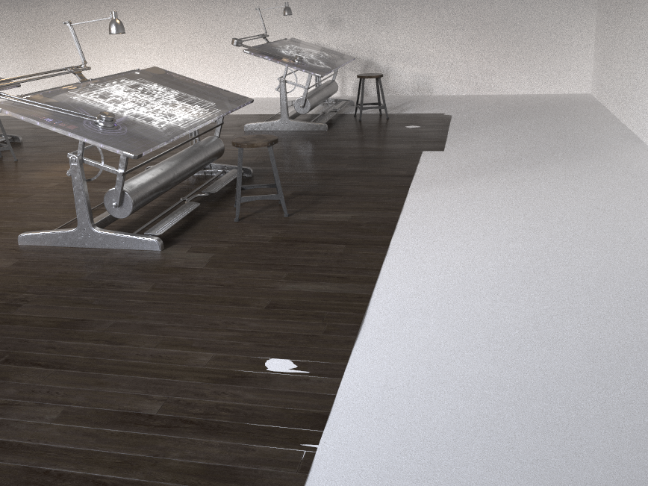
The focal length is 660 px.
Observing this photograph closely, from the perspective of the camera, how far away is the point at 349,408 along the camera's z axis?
2.41 metres

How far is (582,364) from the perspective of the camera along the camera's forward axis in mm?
2604

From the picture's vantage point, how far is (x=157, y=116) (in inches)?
171

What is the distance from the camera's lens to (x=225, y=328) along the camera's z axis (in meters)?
3.02

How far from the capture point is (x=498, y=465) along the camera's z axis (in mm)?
2089

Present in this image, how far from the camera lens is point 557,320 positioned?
2.95 m

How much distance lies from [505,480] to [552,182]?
3416mm

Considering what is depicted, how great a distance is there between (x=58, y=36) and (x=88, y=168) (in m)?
5.48

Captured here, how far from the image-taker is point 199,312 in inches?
125

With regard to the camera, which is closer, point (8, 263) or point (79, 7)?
point (8, 263)

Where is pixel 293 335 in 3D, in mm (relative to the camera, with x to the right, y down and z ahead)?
(-136, 406, 2928)

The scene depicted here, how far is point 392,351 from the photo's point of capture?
2.76m

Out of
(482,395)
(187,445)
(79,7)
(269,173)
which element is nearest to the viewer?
(187,445)

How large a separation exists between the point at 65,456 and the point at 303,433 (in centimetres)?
79

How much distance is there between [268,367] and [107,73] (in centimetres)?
904

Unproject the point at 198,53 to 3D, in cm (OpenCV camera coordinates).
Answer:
(-192, -292, 1006)

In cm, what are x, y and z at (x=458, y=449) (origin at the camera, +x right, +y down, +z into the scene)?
(43, 67, 217)

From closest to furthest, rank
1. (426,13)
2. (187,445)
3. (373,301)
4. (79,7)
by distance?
(187,445) → (373,301) → (426,13) → (79,7)

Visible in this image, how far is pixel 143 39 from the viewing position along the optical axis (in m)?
10.2

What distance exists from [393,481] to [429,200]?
291 cm

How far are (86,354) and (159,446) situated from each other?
780mm

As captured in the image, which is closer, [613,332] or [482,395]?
[482,395]

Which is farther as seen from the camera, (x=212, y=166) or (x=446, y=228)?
(x=212, y=166)
